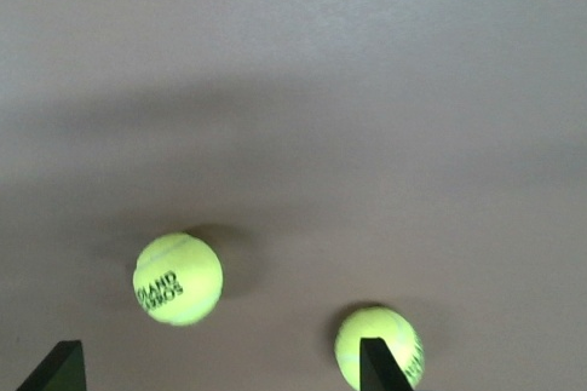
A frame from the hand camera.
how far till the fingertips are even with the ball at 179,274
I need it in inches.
7.2 in.
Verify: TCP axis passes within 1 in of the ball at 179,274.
No.
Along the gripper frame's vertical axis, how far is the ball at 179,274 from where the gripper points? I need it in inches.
1.3 in down.
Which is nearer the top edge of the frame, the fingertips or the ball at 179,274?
The ball at 179,274.
